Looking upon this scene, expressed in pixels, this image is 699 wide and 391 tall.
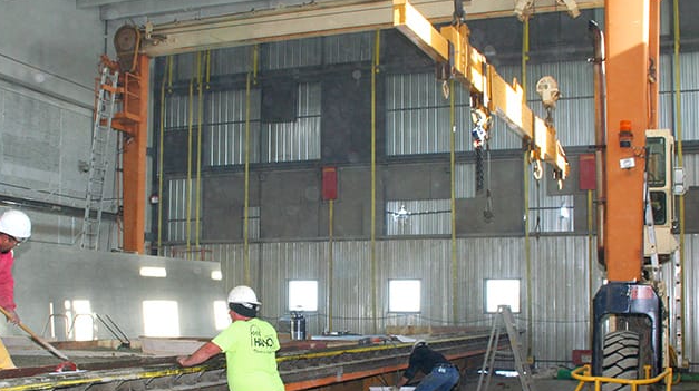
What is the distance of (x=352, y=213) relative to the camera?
20.7 m

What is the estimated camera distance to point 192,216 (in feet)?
73.2

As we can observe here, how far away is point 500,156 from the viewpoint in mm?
19744

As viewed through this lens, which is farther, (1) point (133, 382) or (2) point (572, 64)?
(2) point (572, 64)

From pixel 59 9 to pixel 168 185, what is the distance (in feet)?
18.4

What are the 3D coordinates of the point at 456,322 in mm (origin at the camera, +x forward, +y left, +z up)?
(19559, -2553, -3039)

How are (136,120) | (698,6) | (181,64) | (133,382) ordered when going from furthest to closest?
1. (181,64)
2. (698,6)
3. (136,120)
4. (133,382)

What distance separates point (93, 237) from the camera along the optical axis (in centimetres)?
2018

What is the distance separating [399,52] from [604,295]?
44.0 ft

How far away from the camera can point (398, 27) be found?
870cm

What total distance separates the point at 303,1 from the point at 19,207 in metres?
8.37

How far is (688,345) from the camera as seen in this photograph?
706 inches

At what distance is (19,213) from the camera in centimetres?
578

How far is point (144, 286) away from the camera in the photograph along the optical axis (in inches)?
550

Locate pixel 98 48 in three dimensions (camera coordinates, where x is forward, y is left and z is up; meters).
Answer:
(20.77, 6.39, 3.75)

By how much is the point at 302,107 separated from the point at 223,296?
641 centimetres

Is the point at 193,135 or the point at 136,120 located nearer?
the point at 136,120

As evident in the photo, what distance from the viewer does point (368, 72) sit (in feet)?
68.7

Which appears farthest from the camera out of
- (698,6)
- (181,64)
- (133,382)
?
(181,64)

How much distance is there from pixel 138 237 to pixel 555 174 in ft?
27.1

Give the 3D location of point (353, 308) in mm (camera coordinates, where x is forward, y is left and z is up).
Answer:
(20392, -109, -2817)

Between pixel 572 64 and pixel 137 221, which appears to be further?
pixel 572 64

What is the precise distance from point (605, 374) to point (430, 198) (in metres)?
12.6
